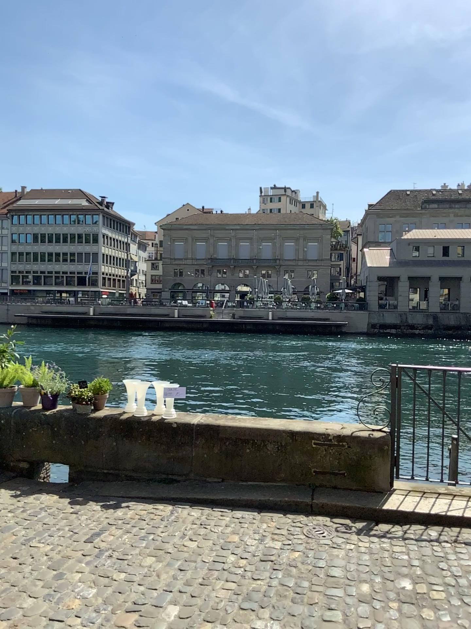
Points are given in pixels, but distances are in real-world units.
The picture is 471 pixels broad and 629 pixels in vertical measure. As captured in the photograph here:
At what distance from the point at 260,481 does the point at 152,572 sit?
5.34 ft

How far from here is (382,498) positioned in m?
4.23

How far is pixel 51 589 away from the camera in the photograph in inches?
110

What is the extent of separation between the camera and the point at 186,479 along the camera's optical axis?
465 cm

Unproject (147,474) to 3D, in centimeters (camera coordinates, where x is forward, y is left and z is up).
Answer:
(472, 81, -146)

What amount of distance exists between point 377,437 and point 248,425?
1.11 metres

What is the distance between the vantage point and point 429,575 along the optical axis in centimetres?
302

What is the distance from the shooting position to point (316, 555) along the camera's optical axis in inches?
128

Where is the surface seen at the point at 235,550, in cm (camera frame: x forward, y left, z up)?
(332, 1, -151)

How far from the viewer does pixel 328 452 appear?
443 cm

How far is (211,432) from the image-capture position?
4.65 metres

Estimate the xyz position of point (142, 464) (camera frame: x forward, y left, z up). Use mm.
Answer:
(4738, 854, -1373)

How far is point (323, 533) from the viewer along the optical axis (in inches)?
141

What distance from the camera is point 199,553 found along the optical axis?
3297 mm
